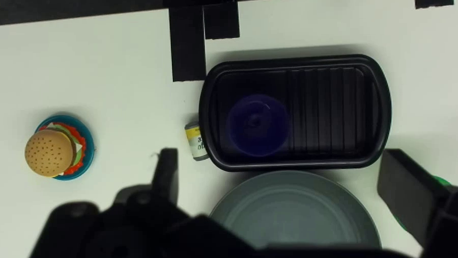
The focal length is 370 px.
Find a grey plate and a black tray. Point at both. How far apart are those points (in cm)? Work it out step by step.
Grey plate: pixel (288, 207), depth ~ 54.9 cm
Black tray: pixel (331, 88), depth ~ 52.6 cm
Offset across the image ~ 18.2 cm
Depth offset = 54.9 - 52.6 = 2.3 cm
Total distance = sqrt(offset across the image**2 + depth offset**2) = sqrt(18.2**2 + 2.3**2) = 18.3 cm
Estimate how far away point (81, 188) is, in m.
0.59
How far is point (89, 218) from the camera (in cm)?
10.6
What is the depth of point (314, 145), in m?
0.54
